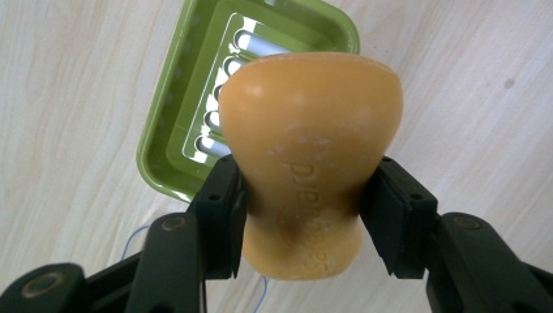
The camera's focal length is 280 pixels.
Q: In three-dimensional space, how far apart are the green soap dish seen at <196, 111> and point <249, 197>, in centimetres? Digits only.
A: 10.5
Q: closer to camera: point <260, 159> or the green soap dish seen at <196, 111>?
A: point <260, 159>
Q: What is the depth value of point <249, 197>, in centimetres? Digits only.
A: 8.7
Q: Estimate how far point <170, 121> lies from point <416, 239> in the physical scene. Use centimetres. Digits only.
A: 14.1
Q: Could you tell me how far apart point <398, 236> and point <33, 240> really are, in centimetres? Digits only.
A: 25.1
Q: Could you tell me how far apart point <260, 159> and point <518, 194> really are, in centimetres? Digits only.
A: 22.1
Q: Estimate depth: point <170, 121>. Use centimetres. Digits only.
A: 16.4
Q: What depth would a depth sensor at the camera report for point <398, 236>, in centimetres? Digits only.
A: 7.2
